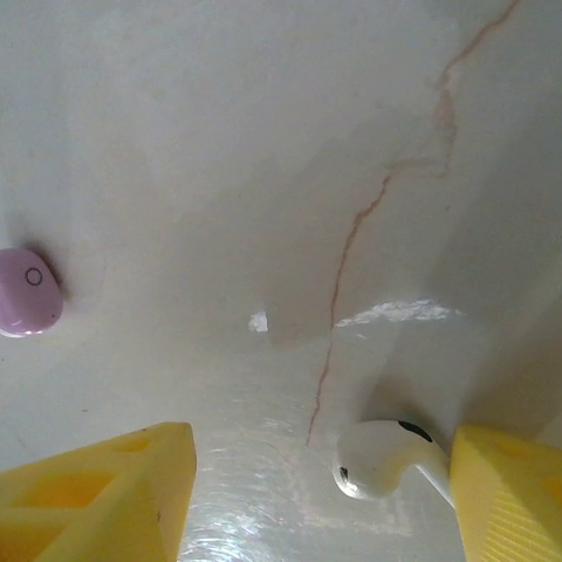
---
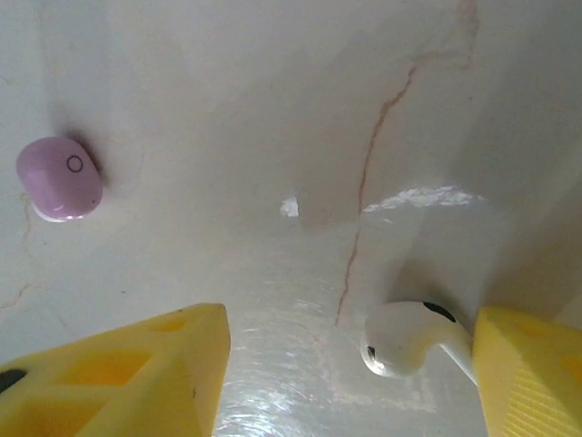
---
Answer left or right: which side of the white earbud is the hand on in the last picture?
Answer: Left.
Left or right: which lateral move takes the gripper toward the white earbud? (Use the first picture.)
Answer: Right.
